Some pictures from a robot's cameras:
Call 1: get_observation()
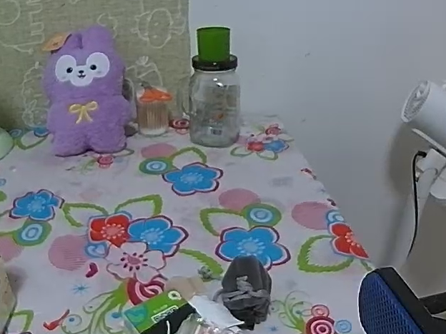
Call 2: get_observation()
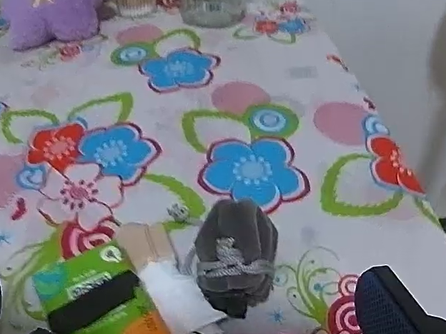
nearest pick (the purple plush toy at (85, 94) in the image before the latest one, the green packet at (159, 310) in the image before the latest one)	the green packet
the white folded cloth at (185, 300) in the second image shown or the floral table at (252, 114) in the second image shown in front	the white folded cloth
